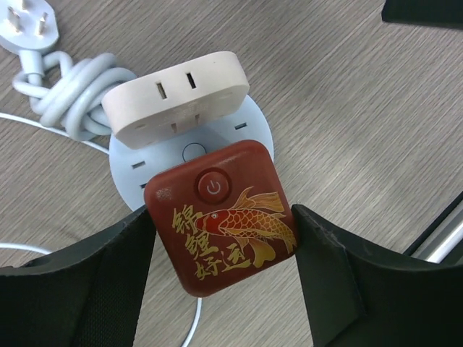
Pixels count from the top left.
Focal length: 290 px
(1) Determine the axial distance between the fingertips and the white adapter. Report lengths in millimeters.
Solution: 13
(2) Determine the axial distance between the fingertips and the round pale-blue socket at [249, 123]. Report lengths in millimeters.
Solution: 57
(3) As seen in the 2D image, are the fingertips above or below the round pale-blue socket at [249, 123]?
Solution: below
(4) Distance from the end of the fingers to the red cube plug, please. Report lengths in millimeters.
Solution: 34
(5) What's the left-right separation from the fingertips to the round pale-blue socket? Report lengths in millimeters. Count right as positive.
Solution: +15
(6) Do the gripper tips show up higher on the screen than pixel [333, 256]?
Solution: yes
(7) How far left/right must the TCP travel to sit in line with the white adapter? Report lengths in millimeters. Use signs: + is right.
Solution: -19
